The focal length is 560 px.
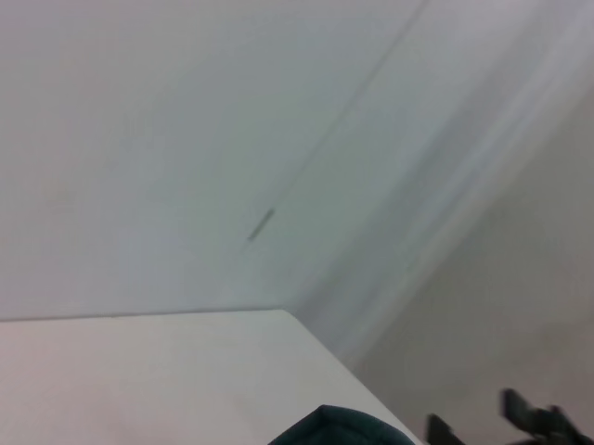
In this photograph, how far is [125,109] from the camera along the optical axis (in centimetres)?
34.5

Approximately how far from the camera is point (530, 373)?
150.9 centimetres

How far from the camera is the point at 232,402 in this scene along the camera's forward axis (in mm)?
507

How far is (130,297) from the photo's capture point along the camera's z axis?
49.1cm

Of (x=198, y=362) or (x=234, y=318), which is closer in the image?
(x=198, y=362)

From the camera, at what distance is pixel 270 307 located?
0.769 metres

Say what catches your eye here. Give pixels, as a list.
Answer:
- bag [339, 428]

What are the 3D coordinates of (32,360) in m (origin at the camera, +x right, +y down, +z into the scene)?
(-0.173, 0.091, 0.384)

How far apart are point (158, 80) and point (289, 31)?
113 mm

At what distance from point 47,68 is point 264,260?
0.390m

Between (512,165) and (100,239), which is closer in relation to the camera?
(100,239)

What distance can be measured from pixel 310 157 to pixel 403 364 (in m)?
1.173

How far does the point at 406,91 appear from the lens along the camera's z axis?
0.632m

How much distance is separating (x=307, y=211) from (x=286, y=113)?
187mm

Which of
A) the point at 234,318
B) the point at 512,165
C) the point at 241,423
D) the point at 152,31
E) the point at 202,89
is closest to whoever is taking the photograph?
the point at 152,31

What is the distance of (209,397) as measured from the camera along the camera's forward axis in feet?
1.608

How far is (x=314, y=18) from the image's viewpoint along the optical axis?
0.420 m

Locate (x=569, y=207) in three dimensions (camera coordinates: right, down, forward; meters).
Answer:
(0.737, -0.047, 1.512)
